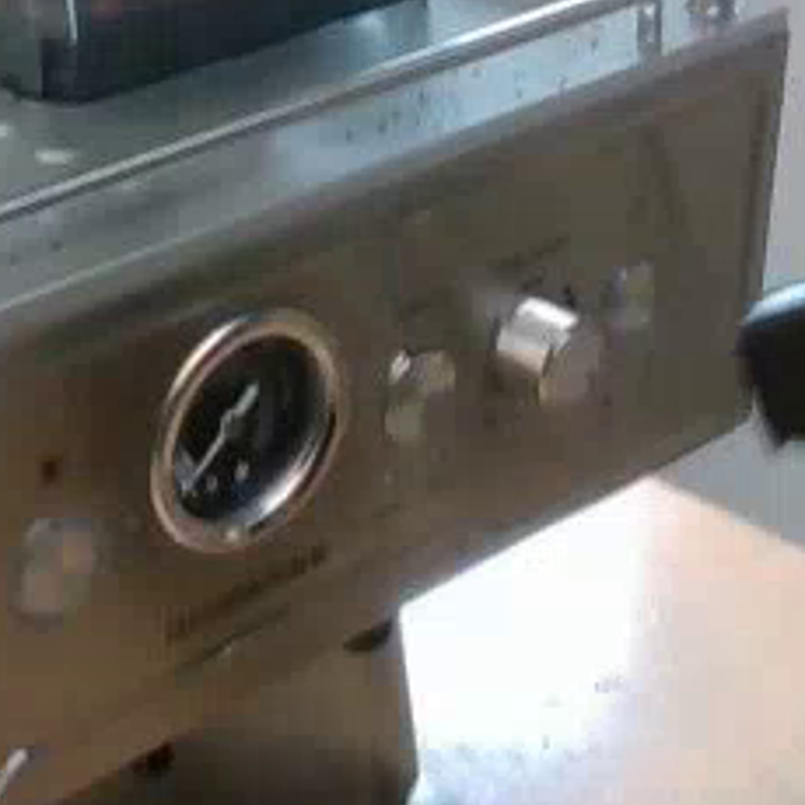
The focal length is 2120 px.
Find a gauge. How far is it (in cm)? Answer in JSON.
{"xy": [253, 404], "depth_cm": 36.8}
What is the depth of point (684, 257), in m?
0.436
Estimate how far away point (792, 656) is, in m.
0.771
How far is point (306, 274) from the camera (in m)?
0.364
